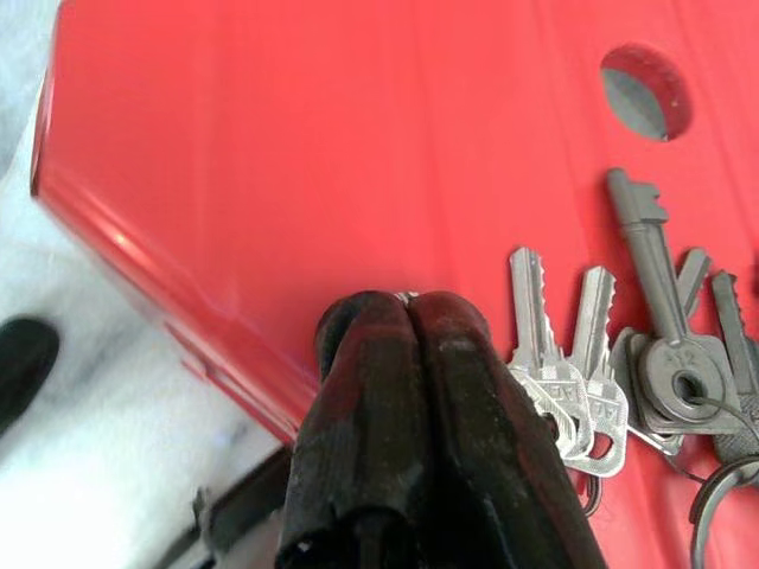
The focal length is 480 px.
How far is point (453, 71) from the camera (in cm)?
13.6
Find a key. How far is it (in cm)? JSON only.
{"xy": [683, 364], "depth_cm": 11.5}
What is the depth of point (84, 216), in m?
0.099
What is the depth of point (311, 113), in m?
0.117
